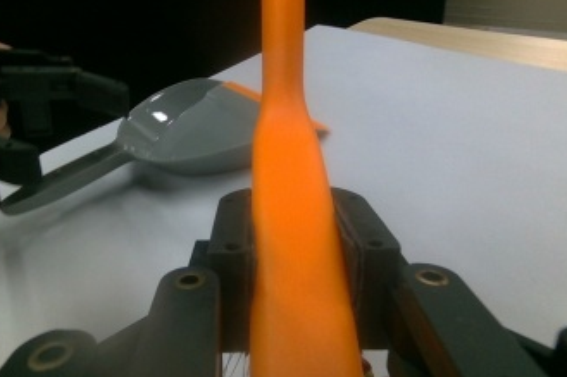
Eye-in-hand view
**Question:** If columns are counted from the image's right edge, is the orange handle at (305, 370)'s column number minus the grey handle at (90, 167)'s negative or positive?
A. negative
B. positive
**Answer:** A

**Question:** A caption banner slides in from one edge of the photo. From which edge, top or bottom, must it come to cover the grey handle at (90, 167) before the orange handle at (305, 370)?
A. top
B. bottom
**Answer:** A

**Question:** If the grey handle at (90, 167) and the orange handle at (305, 370) were packed in a box in reverse order from how the photo shows them, which side would the orange handle at (305, 370) be on, left or right?
A. right
B. left
**Answer:** B

**Question:** Which of the orange handle at (305, 370) or the grey handle at (90, 167) survives longer if the picture is cropped upward from its bottom?
A. the grey handle
B. the orange handle
**Answer:** A

